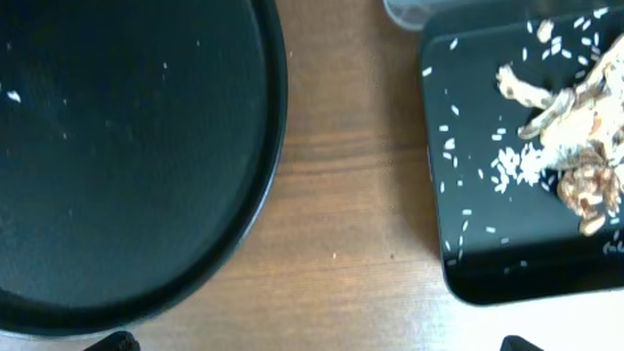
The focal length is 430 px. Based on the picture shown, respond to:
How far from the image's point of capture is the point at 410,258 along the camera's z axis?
0.313 meters

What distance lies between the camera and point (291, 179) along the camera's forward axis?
0.313 m

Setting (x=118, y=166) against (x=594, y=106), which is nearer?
(x=594, y=106)

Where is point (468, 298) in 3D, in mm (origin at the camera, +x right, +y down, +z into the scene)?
(103, 81, 277)

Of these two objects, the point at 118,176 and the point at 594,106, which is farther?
the point at 118,176

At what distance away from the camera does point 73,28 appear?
309mm

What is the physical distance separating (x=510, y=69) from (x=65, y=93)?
0.314 metres

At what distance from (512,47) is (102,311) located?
355 mm

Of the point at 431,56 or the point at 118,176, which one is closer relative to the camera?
the point at 431,56

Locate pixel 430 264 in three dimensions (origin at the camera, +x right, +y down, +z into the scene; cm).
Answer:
(8.7, 6.5, 31.2)

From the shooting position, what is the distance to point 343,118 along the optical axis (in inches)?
12.07

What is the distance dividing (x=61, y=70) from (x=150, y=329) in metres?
0.203

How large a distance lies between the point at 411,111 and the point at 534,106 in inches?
3.26

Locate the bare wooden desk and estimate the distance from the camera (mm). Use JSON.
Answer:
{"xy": [345, 228], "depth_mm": 313}

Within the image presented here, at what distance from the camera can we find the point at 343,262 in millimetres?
316

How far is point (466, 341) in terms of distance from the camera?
31.6 cm

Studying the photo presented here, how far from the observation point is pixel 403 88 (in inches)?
11.91

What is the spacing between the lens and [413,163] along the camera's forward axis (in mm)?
306
